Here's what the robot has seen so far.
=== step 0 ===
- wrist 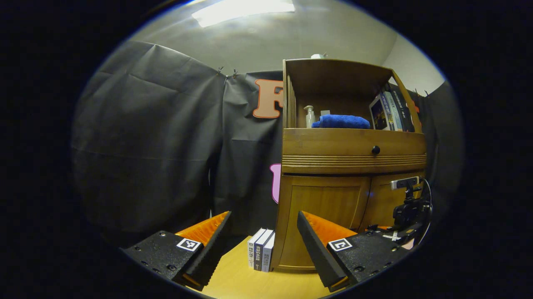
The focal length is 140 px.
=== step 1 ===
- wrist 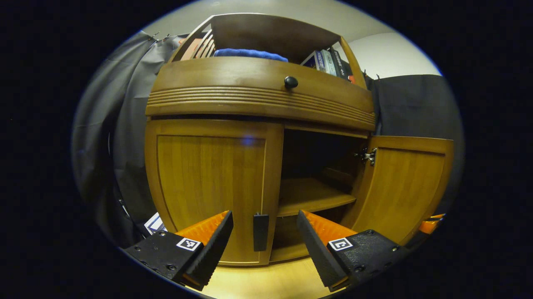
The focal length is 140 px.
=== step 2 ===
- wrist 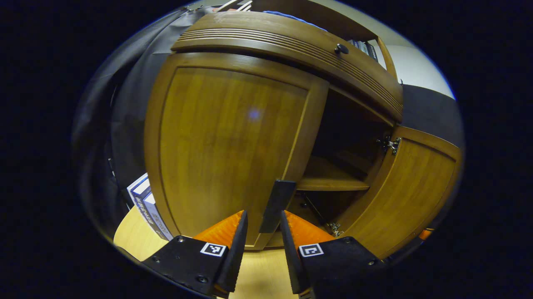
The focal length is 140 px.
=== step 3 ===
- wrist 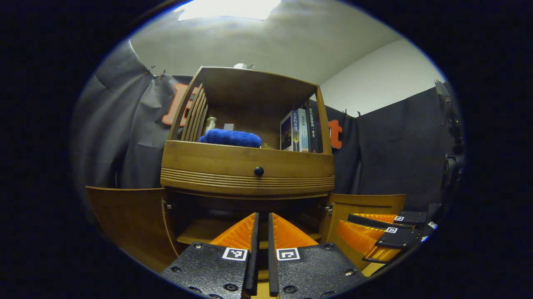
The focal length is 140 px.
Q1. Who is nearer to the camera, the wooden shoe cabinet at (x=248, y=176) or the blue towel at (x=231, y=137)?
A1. the wooden shoe cabinet

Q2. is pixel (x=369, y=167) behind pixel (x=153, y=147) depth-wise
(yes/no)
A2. yes

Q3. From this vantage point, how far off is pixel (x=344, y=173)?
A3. 89.6 centimeters

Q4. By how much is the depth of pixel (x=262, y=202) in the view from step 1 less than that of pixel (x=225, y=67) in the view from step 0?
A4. 71.7 centimeters

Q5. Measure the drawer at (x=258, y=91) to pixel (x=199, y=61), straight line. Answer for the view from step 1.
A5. 14.8 centimeters

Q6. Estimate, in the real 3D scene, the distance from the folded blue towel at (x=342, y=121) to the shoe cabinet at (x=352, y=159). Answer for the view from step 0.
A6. 14.6 centimeters

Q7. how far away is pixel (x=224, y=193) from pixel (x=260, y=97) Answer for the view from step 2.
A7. 18.2 centimeters

